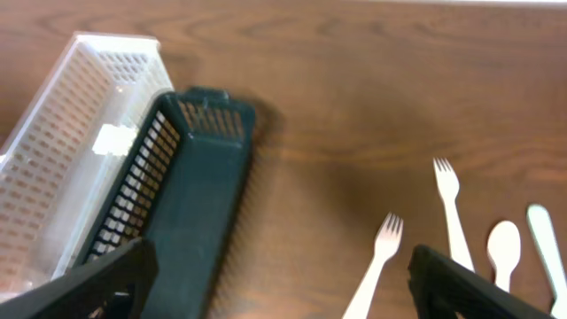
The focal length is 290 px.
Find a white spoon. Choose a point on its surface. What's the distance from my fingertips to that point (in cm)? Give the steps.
Where the fingertips would meet: pixel (280, 263), depth ≈ 9.5 cm
White spoon: pixel (505, 245), depth ≈ 33.6 cm
Forward = object depth − fingertip depth = 33.6 − 9.5 = 24.1 cm
Right of the fingertips ≈ 26.6 cm
Down from the fingertips ≈ 6.8 cm
Total distance = √(forward² + right² + down²) = √(24.1² + 26.6² + 6.8²) = 36.5 cm
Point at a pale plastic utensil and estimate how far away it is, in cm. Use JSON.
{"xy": [388, 237], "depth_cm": 35.0}
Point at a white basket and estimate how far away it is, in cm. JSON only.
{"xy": [67, 144], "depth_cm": 40.3}
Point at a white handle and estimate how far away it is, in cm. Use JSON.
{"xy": [359, 306], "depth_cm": 31.9}
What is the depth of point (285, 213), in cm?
36.8
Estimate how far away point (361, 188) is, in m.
0.379
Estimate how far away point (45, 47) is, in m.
0.521
